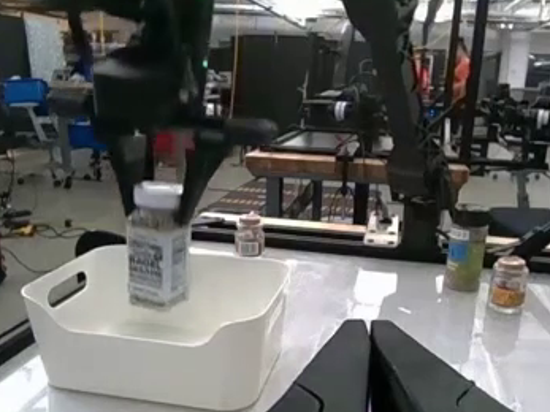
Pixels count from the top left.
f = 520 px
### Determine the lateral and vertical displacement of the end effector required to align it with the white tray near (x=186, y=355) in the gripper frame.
11.0 cm left, 13.6 cm down

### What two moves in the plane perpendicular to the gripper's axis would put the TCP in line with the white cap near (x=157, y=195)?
14.6 cm left, 4.0 cm down

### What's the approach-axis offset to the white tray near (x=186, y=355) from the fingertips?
22.3 cm

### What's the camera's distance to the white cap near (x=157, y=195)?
41.2 cm

